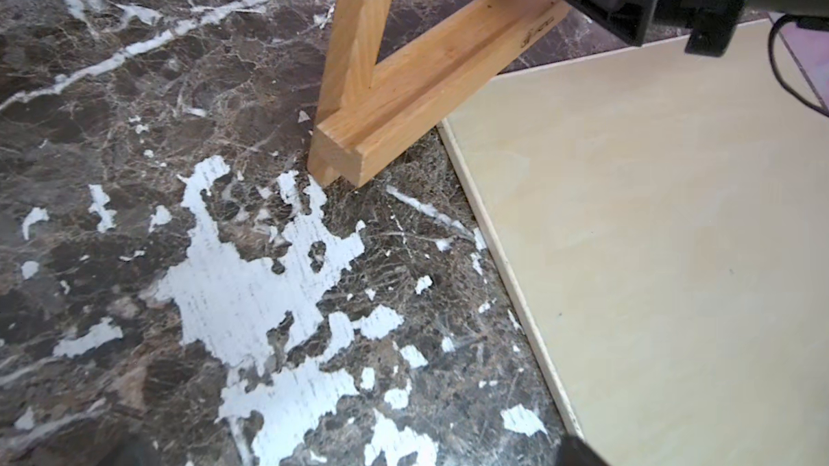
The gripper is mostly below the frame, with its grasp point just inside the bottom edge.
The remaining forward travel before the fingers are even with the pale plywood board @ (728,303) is 7.4 inches.
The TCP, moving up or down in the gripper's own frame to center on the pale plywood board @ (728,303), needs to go 4.6 inches down.
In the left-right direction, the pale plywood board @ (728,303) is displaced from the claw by 10.3 inches to the right.
